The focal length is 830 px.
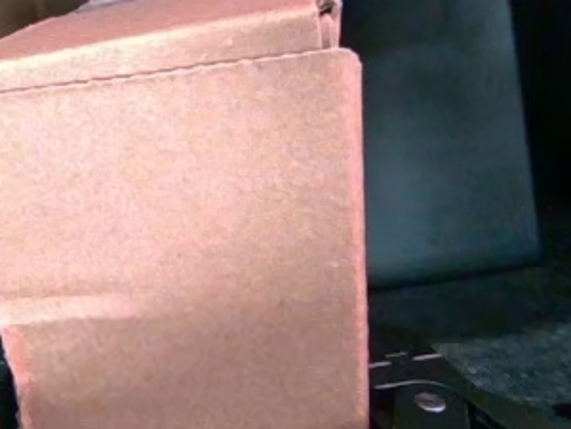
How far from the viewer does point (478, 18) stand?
47.2cm

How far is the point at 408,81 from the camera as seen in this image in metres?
0.485

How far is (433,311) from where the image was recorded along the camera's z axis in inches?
18.87

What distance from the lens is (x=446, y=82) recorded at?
1.587 feet

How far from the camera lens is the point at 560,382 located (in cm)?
42.9

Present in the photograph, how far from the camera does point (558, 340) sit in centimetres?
42.3

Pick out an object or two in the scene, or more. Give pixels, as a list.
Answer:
- small box (160, 248)

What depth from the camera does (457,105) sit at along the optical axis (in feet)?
1.599

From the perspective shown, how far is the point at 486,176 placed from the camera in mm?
499
